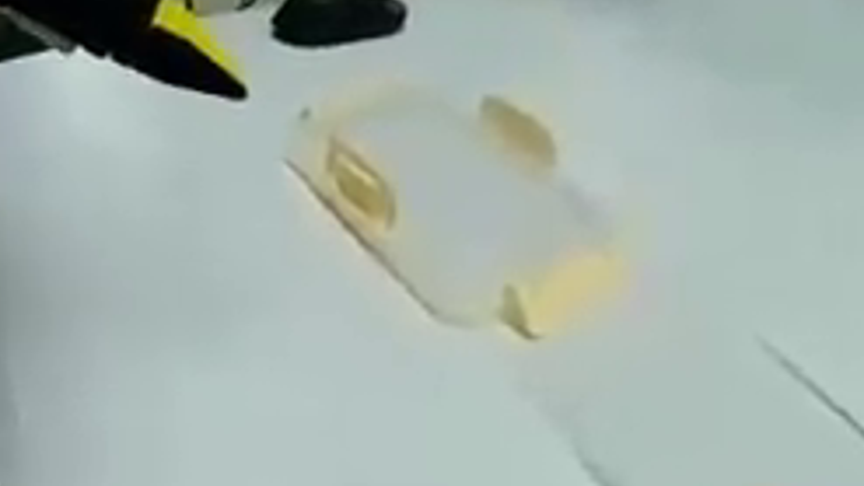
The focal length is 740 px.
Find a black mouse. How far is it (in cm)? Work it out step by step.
Location: (323, 12)
Edges: (274, 15), (404, 15)
Span in pixels = 404 - 274 = 130 px
True span ≈ 9.9 cm
Depth = focal length · true span / span in pixels = 740 · 9.9 / 130 = 56.4 cm
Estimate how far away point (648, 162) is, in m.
0.404
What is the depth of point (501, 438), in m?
0.247
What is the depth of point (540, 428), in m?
0.250
